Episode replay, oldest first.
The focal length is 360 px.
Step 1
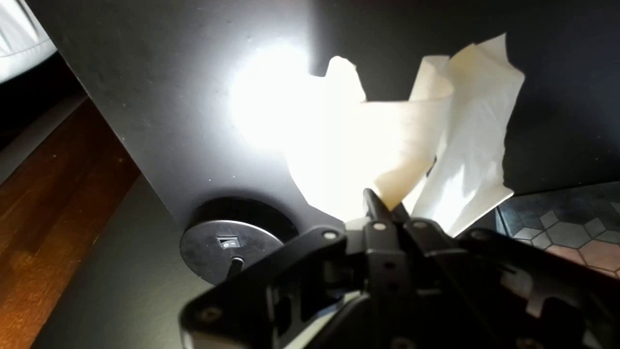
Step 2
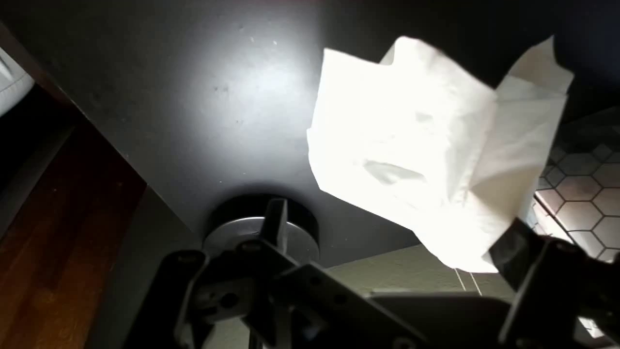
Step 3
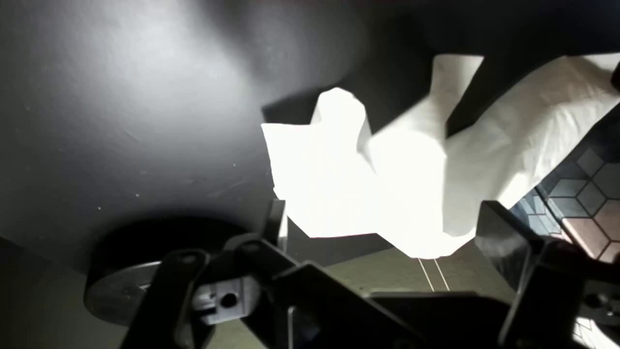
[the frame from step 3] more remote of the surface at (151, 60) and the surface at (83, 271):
surface at (83, 271)
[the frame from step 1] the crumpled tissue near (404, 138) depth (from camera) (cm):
15.0
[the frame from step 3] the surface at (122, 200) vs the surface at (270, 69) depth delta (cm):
5.2
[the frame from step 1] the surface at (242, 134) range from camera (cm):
29.6
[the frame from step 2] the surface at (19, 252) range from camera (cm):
33.5
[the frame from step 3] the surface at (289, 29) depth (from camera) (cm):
14.6
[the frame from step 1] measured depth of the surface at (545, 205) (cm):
28.7
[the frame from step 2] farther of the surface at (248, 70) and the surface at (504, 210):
surface at (248, 70)
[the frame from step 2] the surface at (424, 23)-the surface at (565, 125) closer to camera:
surface at (424, 23)
